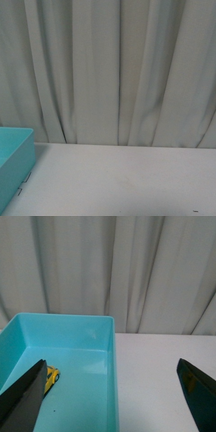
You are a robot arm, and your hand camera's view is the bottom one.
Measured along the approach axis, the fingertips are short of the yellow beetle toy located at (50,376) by 19.9 cm.
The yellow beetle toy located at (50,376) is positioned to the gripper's left.
